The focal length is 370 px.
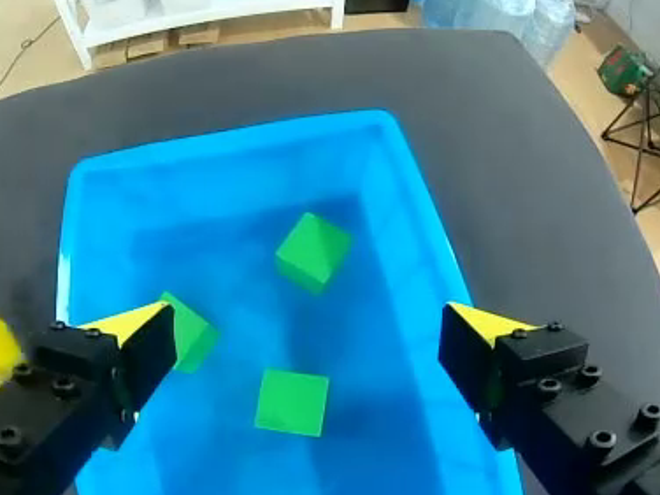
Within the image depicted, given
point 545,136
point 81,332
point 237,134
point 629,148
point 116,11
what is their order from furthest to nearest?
point 629,148 → point 116,11 → point 545,136 → point 237,134 → point 81,332

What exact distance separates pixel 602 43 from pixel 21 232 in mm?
2542

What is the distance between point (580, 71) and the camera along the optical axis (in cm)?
135.9

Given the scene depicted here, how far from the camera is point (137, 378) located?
0.086 meters

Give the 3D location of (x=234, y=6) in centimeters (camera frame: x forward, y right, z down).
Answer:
(117.8, -37.5, -91.9)

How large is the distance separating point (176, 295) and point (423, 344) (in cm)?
13.9

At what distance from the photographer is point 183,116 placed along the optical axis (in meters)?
0.259

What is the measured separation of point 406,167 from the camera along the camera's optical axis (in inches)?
6.47

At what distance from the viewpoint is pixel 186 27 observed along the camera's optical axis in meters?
1.247

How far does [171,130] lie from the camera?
0.830 feet

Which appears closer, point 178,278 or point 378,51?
point 178,278

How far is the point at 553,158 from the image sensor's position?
266 mm

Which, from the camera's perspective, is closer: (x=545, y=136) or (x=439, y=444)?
(x=439, y=444)

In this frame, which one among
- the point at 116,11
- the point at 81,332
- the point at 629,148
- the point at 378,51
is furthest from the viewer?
the point at 629,148

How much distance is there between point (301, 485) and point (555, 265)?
214 mm

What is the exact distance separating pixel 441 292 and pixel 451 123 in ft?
0.572

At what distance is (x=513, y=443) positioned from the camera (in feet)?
0.247

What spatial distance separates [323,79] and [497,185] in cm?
16.3

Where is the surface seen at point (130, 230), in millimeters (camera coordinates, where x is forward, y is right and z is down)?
(203, -120, -6)

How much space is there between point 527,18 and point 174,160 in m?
1.426

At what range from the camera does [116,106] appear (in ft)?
0.851

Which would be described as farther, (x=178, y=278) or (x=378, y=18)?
(x=378, y=18)

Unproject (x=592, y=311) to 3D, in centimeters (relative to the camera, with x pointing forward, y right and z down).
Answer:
(21.7, 18.7, 5.6)
